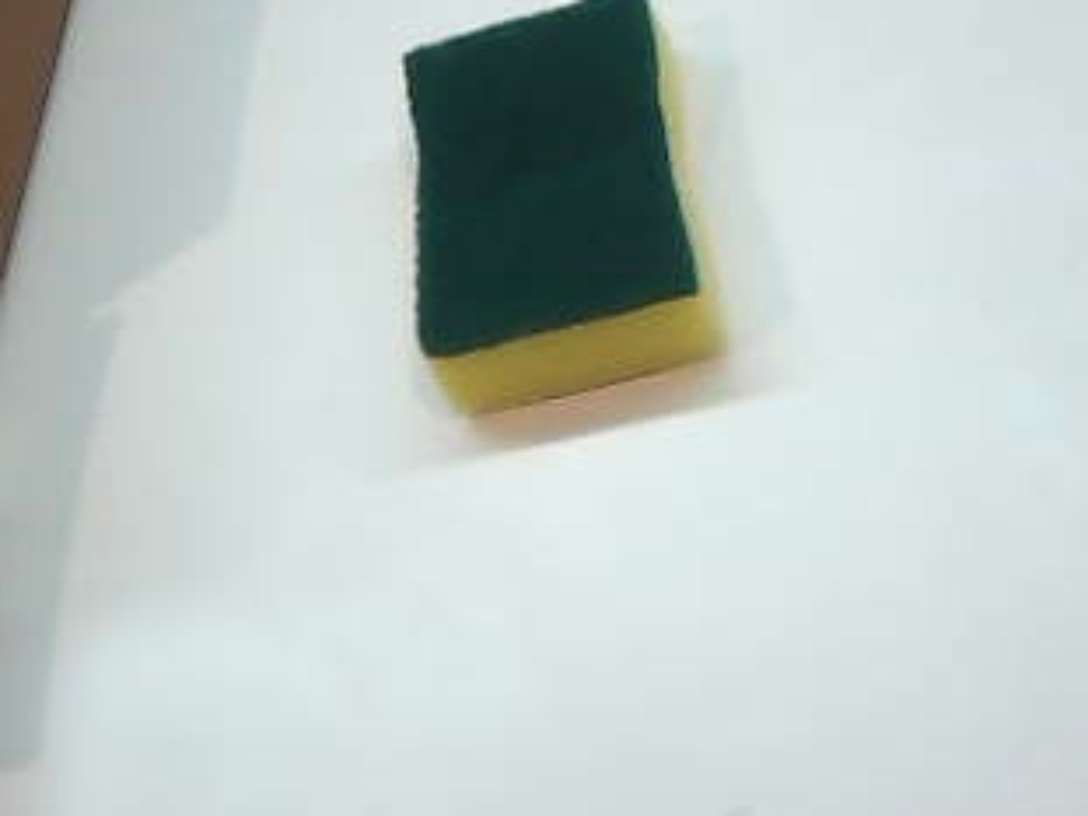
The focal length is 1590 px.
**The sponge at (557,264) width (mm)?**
66mm

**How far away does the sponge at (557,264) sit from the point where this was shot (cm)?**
38.1cm

